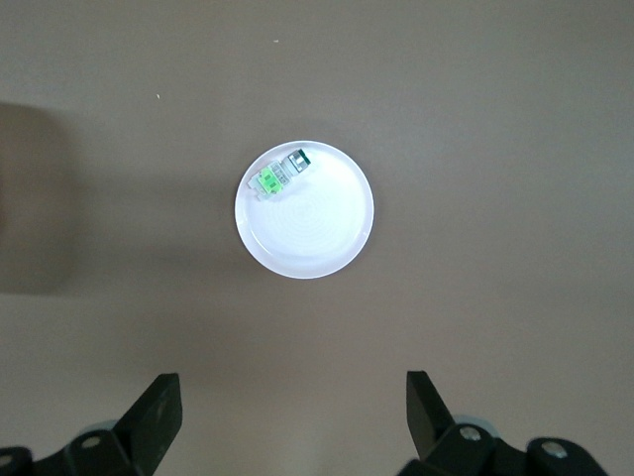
### left or right to line up w/ the green-and-white component?
Left.

### Say the depth of the green-and-white component.
19.1in.

